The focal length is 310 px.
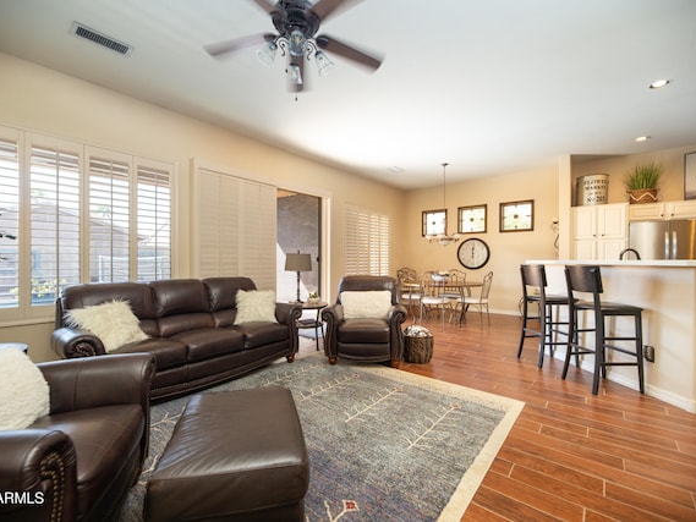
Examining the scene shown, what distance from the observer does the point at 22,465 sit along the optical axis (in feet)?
2.81

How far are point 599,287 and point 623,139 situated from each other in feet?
10.9

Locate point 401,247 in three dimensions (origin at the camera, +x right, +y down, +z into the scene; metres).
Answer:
(1.38, -0.34, 7.83)

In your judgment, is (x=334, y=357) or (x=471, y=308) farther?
(x=471, y=308)

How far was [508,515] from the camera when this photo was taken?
1400mm

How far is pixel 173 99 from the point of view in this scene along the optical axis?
3341 millimetres

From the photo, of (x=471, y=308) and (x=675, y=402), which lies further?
(x=471, y=308)

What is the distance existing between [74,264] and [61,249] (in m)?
0.17

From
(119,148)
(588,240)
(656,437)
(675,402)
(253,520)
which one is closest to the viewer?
(253,520)

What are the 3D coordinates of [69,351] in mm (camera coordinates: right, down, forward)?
(-1943, 631, 2130)

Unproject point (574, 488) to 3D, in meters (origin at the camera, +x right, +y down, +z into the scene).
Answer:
(1.15, 1.15, 1.56)

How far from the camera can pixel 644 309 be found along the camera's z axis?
271cm

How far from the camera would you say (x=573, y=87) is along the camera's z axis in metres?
3.09

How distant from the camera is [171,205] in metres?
3.64

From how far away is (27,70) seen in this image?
2679 millimetres

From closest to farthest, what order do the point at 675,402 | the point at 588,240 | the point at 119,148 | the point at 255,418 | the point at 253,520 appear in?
the point at 253,520 < the point at 255,418 < the point at 675,402 < the point at 119,148 < the point at 588,240

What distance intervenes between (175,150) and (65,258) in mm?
1626

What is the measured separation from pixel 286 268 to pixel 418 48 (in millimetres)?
2923

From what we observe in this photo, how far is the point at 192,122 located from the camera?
380cm

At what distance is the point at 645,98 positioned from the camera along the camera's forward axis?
3.29 meters

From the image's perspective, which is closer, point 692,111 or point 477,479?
point 477,479

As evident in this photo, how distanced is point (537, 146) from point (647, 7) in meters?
2.77

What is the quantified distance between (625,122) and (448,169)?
104 inches
